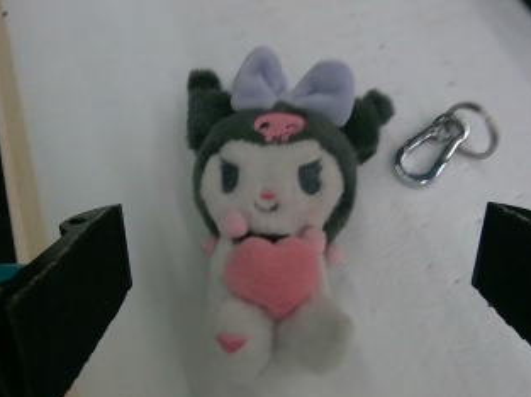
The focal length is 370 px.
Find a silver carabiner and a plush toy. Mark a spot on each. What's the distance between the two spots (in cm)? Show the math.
Silver carabiner: at (450, 131), depth ≈ 18.7 cm
Plush toy: at (282, 141), depth ≈ 12.6 cm
Difference in the image plane ≈ 9.1 cm
Depth difference = 18.7 − 12.6 = 6.1 cm
Straight-line distance = √(difference in the image plane² + depth difference²) = √(9.1² + 6.1²) = 11.0 cm
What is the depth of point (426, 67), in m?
0.208
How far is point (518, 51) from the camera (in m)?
0.216
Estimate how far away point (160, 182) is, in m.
0.178
